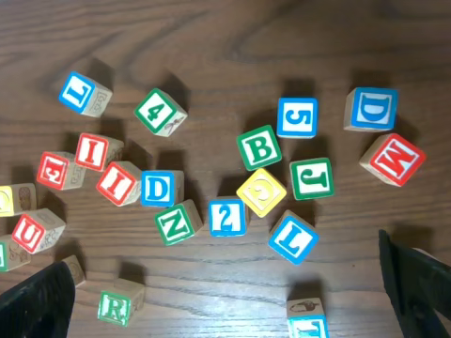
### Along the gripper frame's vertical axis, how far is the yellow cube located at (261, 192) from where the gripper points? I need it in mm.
down: 49 millimeters

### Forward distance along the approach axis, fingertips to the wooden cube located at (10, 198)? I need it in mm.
184 millimeters

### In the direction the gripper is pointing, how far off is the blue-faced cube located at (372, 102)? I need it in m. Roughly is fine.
0.16 meters

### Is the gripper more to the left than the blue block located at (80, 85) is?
no

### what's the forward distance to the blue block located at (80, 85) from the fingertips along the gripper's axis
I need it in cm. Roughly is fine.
21 centimeters

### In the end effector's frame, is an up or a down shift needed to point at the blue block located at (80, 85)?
up

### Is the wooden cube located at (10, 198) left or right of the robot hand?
left

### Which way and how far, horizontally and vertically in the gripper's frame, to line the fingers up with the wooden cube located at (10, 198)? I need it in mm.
left: 204 millimeters; down: 80 millimeters

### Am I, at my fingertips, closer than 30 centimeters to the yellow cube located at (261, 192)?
yes

